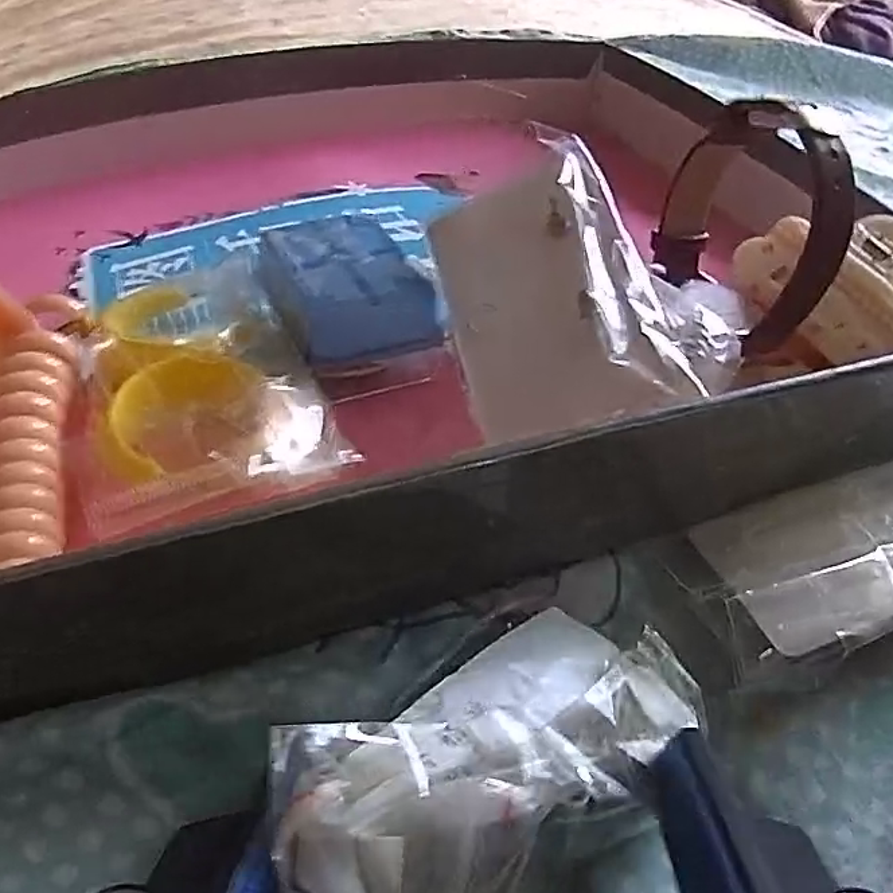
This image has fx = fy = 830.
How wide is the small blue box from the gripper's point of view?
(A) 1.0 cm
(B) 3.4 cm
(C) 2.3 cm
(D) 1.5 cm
(B) 3.4 cm
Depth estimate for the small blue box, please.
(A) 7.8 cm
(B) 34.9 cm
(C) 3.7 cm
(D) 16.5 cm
(D) 16.5 cm
